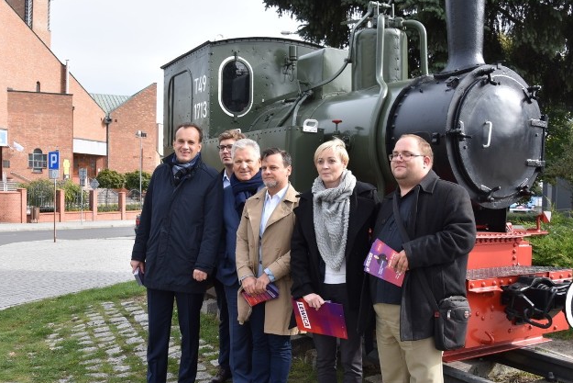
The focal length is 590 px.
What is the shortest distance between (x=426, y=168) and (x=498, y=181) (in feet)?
4.01

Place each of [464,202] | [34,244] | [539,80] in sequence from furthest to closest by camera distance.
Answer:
[34,244] → [539,80] → [464,202]

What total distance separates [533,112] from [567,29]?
6.42 metres

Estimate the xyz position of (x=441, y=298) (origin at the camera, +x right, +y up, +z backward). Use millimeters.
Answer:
(814, -559, -3075)

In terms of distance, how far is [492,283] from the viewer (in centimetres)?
381

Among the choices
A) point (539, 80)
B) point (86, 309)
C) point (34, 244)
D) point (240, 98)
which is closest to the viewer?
point (240, 98)

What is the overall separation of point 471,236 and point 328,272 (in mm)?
877

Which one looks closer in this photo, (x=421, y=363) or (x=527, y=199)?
(x=421, y=363)

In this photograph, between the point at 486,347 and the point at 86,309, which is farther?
the point at 86,309

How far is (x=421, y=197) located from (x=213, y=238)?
1.53 meters

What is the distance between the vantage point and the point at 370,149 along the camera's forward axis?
179 inches

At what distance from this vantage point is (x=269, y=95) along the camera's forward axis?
661 cm

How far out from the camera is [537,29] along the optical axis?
9.64m

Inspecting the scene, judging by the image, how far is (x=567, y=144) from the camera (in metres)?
16.4

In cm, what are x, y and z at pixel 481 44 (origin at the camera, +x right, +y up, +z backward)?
(151, 113, -460)

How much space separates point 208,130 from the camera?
6.29m

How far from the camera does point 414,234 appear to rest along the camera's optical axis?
3.15 metres

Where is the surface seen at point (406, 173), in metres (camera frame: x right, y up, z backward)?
(0.65, 0.10, -3.21)

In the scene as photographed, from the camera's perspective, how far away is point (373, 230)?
3453 mm

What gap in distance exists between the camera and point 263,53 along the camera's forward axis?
6625 mm

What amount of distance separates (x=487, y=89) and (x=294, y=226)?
173cm

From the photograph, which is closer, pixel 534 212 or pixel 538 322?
pixel 538 322

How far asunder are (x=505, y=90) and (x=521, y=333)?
175 centimetres
